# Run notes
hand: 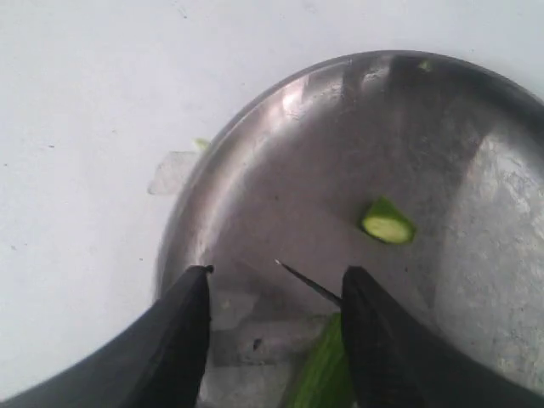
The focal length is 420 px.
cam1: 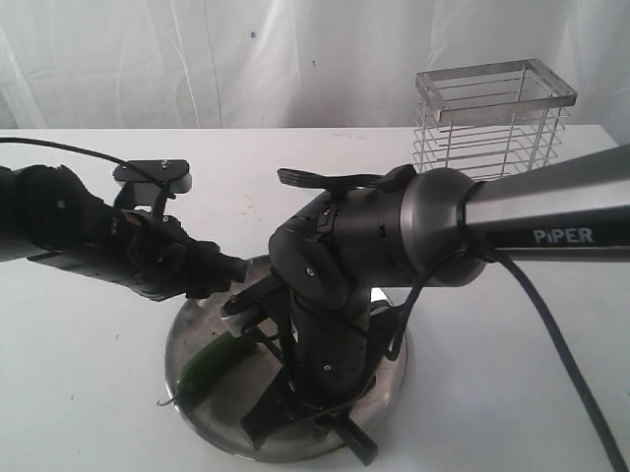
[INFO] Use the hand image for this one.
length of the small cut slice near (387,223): 24 mm.
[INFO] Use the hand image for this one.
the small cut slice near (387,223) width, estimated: 16 mm.
